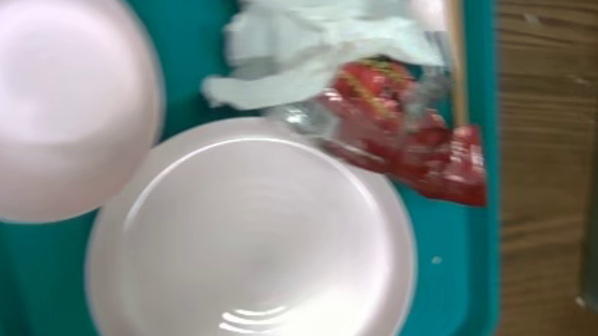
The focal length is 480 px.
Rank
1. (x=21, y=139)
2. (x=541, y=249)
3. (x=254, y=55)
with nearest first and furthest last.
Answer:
(x=254, y=55)
(x=21, y=139)
(x=541, y=249)

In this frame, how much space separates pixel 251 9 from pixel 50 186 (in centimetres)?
13.7

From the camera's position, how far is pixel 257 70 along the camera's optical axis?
24.3 cm

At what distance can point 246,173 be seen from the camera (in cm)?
28.2

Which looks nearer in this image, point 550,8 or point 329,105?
point 329,105

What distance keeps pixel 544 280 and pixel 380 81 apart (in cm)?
18.9

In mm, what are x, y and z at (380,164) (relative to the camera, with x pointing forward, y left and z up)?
(256, -44, 2)

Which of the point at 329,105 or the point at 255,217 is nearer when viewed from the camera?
the point at 329,105

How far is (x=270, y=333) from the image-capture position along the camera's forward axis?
302 mm

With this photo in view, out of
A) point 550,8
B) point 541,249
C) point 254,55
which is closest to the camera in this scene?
point 254,55

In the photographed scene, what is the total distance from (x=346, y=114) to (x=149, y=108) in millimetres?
102

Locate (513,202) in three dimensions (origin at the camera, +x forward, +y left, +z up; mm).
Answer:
(309, -144, -23)

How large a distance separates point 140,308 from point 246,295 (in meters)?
0.063

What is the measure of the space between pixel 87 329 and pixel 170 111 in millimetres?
142

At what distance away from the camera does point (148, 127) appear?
0.790 ft

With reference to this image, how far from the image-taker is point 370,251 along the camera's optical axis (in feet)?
0.973

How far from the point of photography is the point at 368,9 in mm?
237

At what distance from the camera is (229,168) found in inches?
10.99

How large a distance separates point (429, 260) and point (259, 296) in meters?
0.112

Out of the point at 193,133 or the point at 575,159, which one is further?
the point at 575,159

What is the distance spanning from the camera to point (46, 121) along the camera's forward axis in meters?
0.267

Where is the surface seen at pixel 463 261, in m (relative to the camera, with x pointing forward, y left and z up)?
(0.308, -0.109, -0.062)

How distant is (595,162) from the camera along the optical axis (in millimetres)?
308
